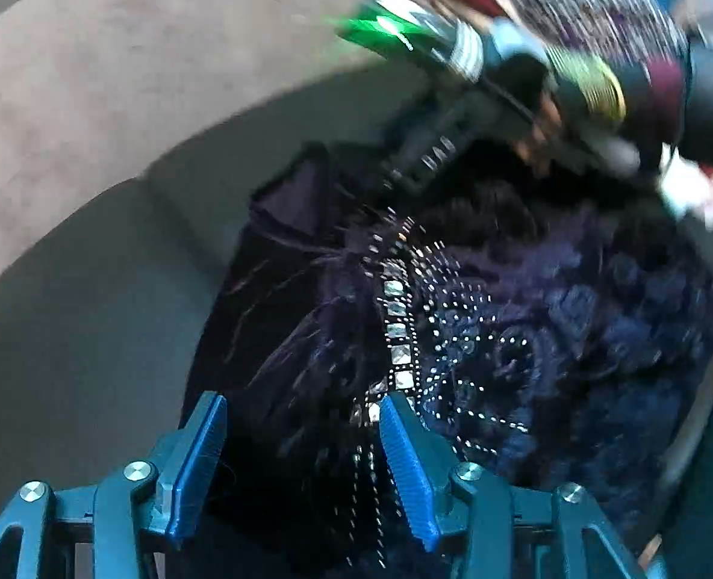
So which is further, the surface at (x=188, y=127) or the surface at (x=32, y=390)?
The surface at (x=188, y=127), by depth.
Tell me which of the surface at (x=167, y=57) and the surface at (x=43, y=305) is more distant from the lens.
Probably the surface at (x=167, y=57).
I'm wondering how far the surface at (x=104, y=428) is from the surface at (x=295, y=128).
Around 12.7 inches, point to point.
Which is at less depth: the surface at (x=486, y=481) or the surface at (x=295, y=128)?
I'd say the surface at (x=486, y=481).
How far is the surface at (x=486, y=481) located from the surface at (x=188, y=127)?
It comes to 19.9 inches.
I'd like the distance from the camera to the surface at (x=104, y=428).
About 7.4 inches.
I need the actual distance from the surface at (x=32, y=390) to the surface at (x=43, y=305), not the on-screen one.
Roughly 3.4 inches.
